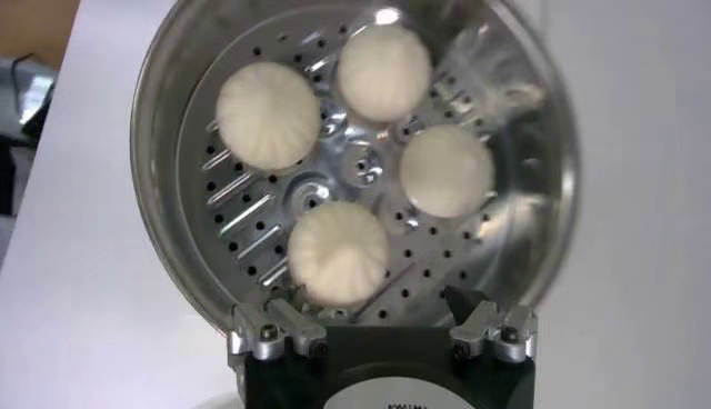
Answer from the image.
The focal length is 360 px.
the spot at x=514, y=203 z distance from camera:
303 mm
the spot at x=267, y=207 depth:
281 mm
the spot at x=391, y=266 camera range:
297 mm
range to the spot at x=270, y=120:
252 mm
larger camera distance the spot at x=491, y=226 or the spot at x=126, y=186:
the spot at x=126, y=186
the spot at x=622, y=166 observed depth:
531 mm
the spot at x=270, y=120 to the spot at x=622, y=166 dist:
529 mm
